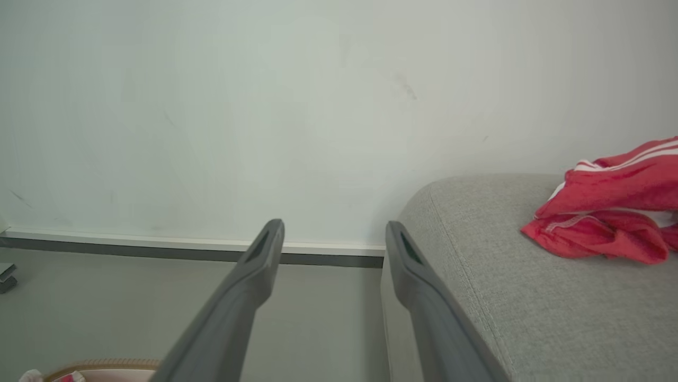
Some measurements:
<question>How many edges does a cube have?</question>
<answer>Twelve edges</answer>
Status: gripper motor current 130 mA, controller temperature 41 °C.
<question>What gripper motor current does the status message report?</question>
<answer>The reported gripper motor current is 130 mA.</answer>
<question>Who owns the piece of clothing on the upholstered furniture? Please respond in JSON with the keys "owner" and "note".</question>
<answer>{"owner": null, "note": "The owner cannot be determined from the photo."}</answer>
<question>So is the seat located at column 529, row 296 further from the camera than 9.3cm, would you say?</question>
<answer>yes</answer>
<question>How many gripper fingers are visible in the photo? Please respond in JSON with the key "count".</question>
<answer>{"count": 2}</answer>
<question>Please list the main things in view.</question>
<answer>Gripper fingers, upholstered furniture, cloth, wall, floor, part of a basket-like item</answer>
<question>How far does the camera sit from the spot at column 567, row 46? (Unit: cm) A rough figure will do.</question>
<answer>38cm</answer>
